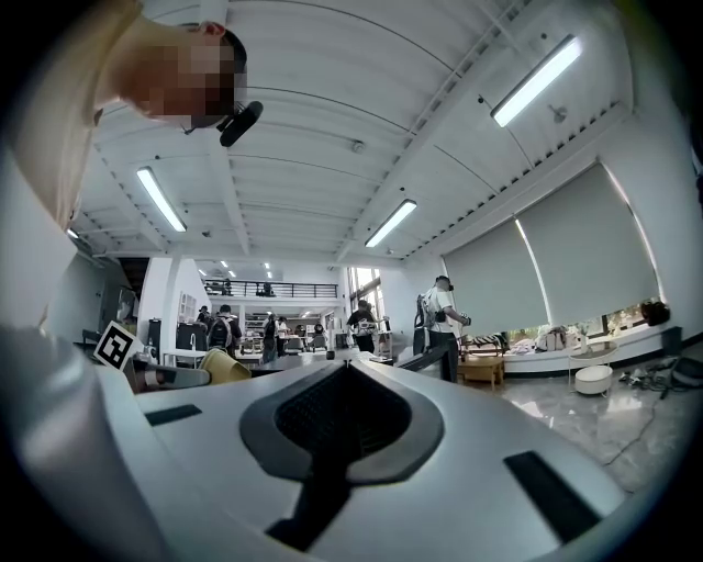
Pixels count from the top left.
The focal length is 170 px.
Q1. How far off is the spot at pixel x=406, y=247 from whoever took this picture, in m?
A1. It's roughly 3.83 metres from the lens.

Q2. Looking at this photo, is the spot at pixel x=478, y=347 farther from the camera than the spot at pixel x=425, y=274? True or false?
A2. False

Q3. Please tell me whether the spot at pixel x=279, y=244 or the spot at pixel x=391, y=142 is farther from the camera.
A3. Farther: the spot at pixel x=279, y=244

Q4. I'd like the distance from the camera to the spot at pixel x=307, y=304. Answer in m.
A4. Close to 4.49 metres.

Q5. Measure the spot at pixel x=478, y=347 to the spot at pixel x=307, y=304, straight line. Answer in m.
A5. The distance is about 4.11 metres.

